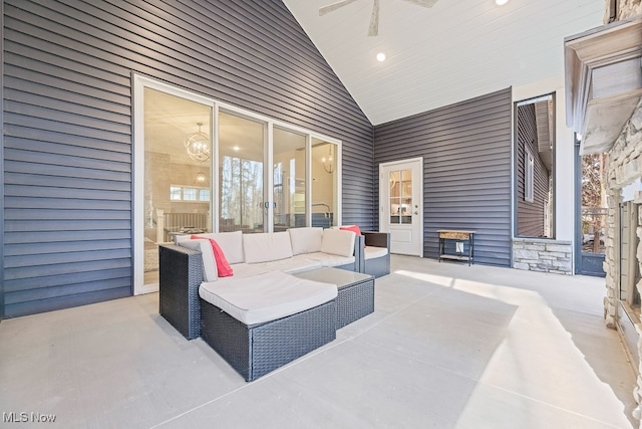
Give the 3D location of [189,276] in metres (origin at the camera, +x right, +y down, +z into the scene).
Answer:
(-1.01, 0.48, 2.03)

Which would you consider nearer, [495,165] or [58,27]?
[58,27]

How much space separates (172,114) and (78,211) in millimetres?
1747

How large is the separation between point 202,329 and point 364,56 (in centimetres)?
538

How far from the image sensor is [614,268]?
211 cm

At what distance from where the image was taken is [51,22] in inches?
103

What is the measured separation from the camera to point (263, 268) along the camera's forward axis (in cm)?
290

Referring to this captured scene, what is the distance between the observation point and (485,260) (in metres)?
5.01

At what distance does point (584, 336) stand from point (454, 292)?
1.22m

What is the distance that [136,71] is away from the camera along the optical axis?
3113 mm

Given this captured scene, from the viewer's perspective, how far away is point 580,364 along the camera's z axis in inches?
67.1

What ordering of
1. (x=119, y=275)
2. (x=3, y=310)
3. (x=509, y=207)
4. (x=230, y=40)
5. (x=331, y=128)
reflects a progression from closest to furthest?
(x=3, y=310), (x=119, y=275), (x=230, y=40), (x=509, y=207), (x=331, y=128)

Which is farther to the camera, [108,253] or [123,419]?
[108,253]

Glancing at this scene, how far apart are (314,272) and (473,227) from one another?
3.92 m

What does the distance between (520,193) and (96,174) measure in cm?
680

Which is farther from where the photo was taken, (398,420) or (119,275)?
(119,275)

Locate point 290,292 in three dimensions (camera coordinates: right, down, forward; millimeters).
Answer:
(-218, 557, 1879)

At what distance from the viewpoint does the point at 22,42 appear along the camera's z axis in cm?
248

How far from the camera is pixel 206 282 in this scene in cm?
211

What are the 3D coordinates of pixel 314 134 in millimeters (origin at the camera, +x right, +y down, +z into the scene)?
(-133, -1635, 5379)

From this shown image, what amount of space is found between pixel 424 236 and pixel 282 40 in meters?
4.82

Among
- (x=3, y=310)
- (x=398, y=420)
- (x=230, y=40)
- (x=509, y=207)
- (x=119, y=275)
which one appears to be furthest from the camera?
(x=509, y=207)

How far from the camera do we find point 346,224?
6129mm
